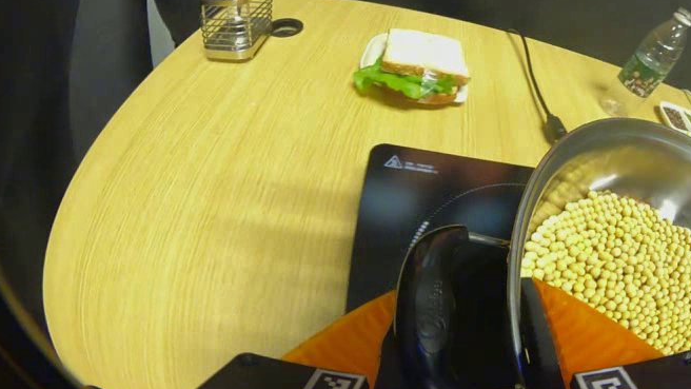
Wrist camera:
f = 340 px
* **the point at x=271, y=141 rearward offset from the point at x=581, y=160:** 17.5 cm
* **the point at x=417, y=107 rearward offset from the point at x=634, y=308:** 23.7 cm
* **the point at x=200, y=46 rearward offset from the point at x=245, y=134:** 9.8 cm
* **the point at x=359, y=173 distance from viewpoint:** 31.4 cm
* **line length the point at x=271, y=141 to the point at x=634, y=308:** 33.5 cm
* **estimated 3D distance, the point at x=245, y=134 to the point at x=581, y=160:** 30.1 cm
